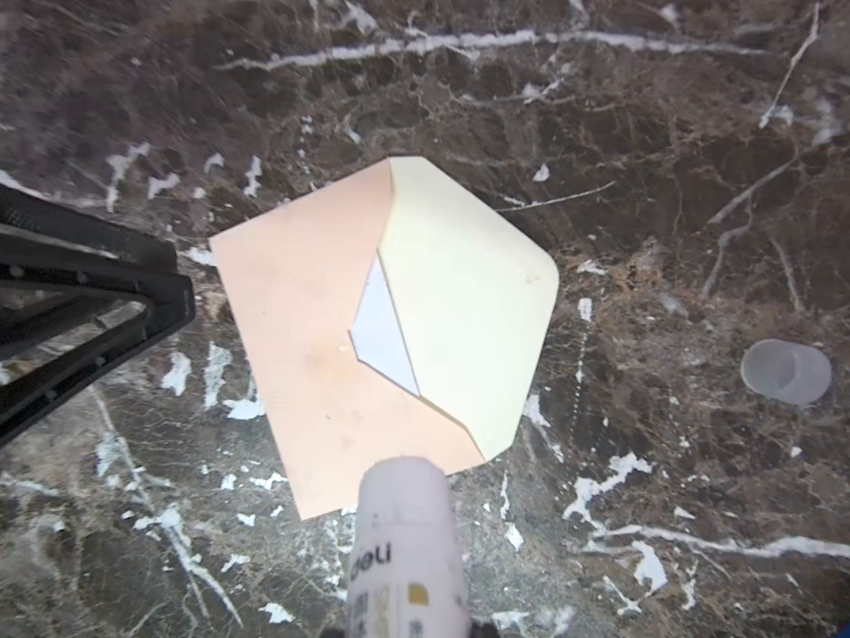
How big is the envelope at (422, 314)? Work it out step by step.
True span: about 17.4 cm
Edges: (252, 372), (556, 270)
Span in the image = sqrt((556 - 252)^2 + (372 - 270)^2) = 321 px
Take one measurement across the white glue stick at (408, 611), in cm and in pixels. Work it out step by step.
True span: about 2.2 cm
Edges: (348, 611), (467, 611)
Span in the image = 467 - 348 = 119 px
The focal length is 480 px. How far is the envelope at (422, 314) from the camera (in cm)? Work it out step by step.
Depth = focal length * true span / span in the image = 480 * 17.4 / 321 = 26.0 cm
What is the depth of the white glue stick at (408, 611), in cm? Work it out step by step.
Depth = focal length * true span / span in the image = 480 * 2.2 / 119 = 8.9 cm
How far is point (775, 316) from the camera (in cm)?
23.5
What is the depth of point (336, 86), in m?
0.26
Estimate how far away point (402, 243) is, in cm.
25.4
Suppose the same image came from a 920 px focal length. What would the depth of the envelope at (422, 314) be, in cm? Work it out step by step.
Depth = focal length * true span / span in the image = 920 * 17.4 / 321 = 49.9 cm
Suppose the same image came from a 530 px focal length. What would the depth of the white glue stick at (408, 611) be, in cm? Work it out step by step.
Depth = focal length * true span / span in the image = 530 * 2.2 / 119 = 9.8 cm
